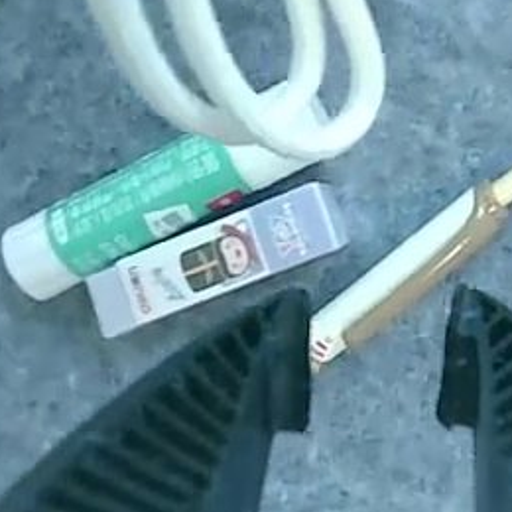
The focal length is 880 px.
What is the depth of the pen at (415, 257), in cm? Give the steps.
Actual size ≈ 1.2 cm
Endpoints: (404, 243), (436, 282)
Size in the image = sqrt((436 - 404)^2 + (282 - 243)^2) = 50 px
Distance = focal length * actual size / size in the image = 880 * 1.2 / 50 = 21.1 cm
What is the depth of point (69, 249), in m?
0.209
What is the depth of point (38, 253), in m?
0.211
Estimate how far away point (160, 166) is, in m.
0.207
